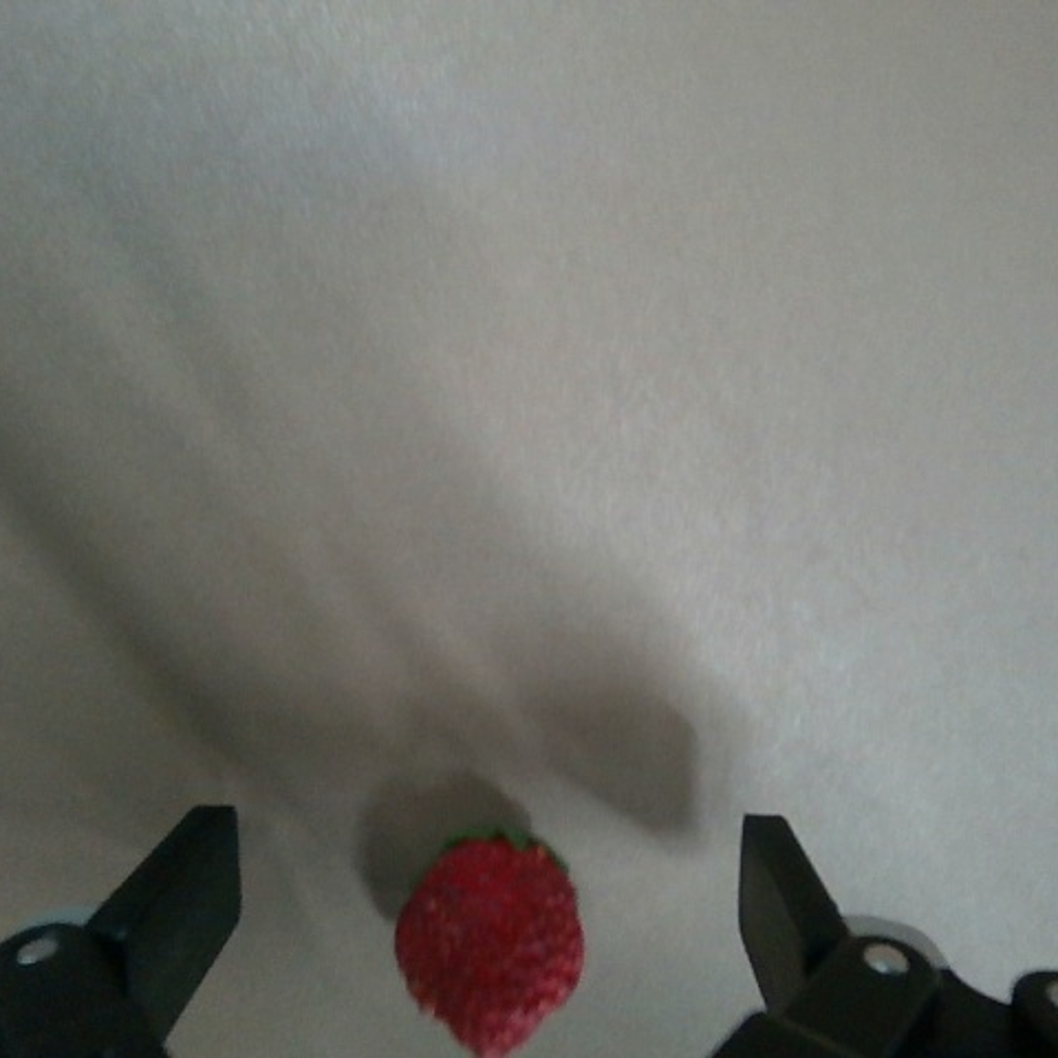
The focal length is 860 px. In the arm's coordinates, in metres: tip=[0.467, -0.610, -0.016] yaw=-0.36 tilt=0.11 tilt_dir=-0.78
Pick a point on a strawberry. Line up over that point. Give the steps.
Strawberry: pixel (486, 926)
Going straight down, the gripper lands at: (491, 861)
Offset right in the picture: about -0.002 m
Offset up in the picture: about 0.002 m
Picture right, in the arm's axes = (cos(yaw), sin(yaw)) = (cos(-0.36), sin(-0.36)) = (0.936, -0.352)
Picture up, in the arm's axes = (-sin(yaw), cos(yaw)) = (0.352, 0.936)
Move = offset right * picture right + offset up * picture up = -0.002 * (0.936, -0.352) + 0.002 * (0.352, 0.936) = (-0.001, 0.003) m
New position = tip + move = (0.467, -0.610) + (-0.001, 0.003) = (0.466, -0.607) m
Length of the move = sqrt((-0.001)^2 + 0.003^2) = 0.003 m
Lined up before moving (within 0.02 m)? 0.003 < 0.02, so yes
